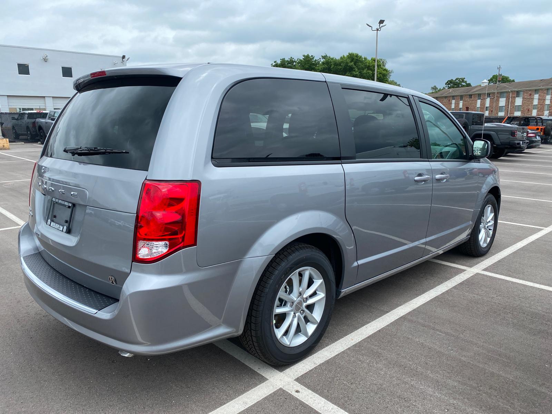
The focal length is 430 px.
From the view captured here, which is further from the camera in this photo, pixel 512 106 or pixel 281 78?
pixel 512 106

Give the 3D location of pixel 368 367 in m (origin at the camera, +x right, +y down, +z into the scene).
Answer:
(0.59, 1.03, 2.77)

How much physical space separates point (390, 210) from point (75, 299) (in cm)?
224

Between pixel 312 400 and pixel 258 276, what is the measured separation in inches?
30.4

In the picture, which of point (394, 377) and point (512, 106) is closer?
point (394, 377)

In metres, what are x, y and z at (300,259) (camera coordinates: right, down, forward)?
(0.15, 0.32, 2.60)

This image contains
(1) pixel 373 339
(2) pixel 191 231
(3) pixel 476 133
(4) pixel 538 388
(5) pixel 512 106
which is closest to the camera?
(2) pixel 191 231

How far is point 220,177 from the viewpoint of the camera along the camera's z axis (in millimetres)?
2213

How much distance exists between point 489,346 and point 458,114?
1863 centimetres

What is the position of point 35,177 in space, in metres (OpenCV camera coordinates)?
(-1.69, -0.21, 3.02)

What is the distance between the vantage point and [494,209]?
16.9ft

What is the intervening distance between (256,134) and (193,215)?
657 millimetres

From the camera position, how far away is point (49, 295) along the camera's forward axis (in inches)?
97.0

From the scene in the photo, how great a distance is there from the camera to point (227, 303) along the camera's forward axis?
7.61 feet

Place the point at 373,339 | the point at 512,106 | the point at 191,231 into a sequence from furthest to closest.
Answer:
the point at 512,106
the point at 373,339
the point at 191,231

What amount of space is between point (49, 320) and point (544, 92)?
86.6m

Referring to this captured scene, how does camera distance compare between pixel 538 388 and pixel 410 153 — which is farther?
pixel 410 153

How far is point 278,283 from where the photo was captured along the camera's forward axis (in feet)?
8.26

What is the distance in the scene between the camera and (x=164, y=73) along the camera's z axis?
7.63 feet

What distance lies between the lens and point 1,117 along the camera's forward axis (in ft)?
81.2

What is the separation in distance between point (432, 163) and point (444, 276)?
4.42ft

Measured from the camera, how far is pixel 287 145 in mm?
2639

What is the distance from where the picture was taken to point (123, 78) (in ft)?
8.30
